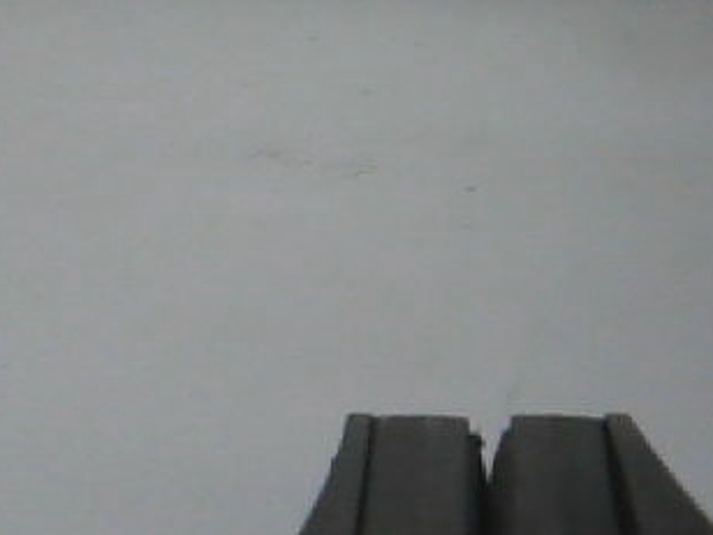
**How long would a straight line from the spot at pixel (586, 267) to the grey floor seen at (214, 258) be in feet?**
~2.3ft

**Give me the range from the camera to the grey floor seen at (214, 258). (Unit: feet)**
The depth is 7.2ft.

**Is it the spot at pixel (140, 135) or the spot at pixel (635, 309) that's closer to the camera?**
The spot at pixel (635, 309) is closer.

